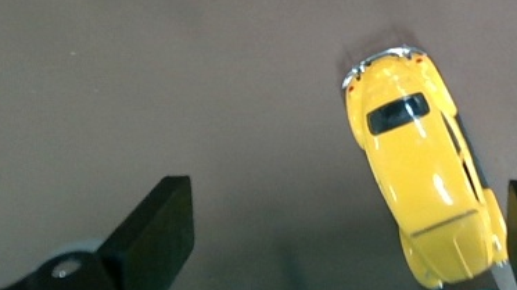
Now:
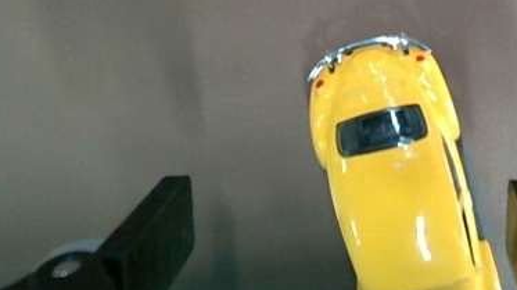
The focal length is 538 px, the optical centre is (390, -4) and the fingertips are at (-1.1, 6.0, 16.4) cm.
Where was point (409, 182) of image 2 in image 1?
[422, 147]
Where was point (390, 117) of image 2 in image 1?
[403, 104]
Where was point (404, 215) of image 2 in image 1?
[423, 172]
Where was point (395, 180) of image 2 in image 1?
[412, 146]
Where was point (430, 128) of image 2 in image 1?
[431, 107]
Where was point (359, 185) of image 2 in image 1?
[388, 154]
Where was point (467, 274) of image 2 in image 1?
[475, 206]
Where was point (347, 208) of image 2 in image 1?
[383, 174]
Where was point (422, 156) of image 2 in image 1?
[428, 127]
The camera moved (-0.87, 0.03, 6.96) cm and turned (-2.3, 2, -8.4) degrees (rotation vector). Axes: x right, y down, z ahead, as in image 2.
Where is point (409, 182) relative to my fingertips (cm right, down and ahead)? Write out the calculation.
Same point in image 1: (422, 147)
Lens distortion: small
With the camera's turn undone = (422, 147) rotated by (2.3, -2, 8.4) degrees = (382, 126)
Shift in y = 126 - 182 = -56 px
Pixels from centre = 126 - (-4) = 130 px
Depth = (focal length * move down - pixels from centre * move ahead) / shift = (538 * 0.03 - 130 * 6.96) / (-56) = (16.14 - 904.8) / (-56) = -888.66 / (-56) = 15.9 cm
Right of the camera = (x - centre x) * depth / focal length = (409 - 390) * 15.9 / 538 = 0.6 cm
Down from the camera = (y - centre y) * depth / focal length = (182 - (-4)) * 15.9 / 538 = 5.5 cm
From the fingertips = (right, down, depth) - fingertips = (0.6, 5.5, 15.9) - (-1.1, 6.0, 16.4) = (1.7, -0.5, -0.5) cm
Between the fingers? yes
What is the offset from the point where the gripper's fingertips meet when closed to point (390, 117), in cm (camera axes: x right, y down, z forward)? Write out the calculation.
Same point in image 1: (403, 104)
Lens distortion: small
With the camera's turn undone = (403, 104) rotated by (2.3, -2, 8.4) degrees = (370, 81)
Shift in y = 81 - 117 = -36 px
Pixels from centre = 81 - (-4) = 85 px
Depth = (focal length * move down - pixels from centre * move ahead) / shift = (538 * 0.03 - 85 * 6.96) / (-36) = (16.14 - 591.6) / (-36) = -575.46 / (-36) = 16.0 cm
Right of the camera = (x - centre x) * depth / focal length = (390 - 390) * 16.0 / 538 = 0.0 cm
Down from the camera = (y - centre y) * depth / focal length = (117 - (-4)) * 16.0 / 538 = 3.6 cm
From the fingertips = (right, down, depth) - fingertips = (0.0, 3.6, 16.0) - (-1.1, 6.0, 16.4) = (1.1, -2.4, -0.4) cm
Between the fingers? no
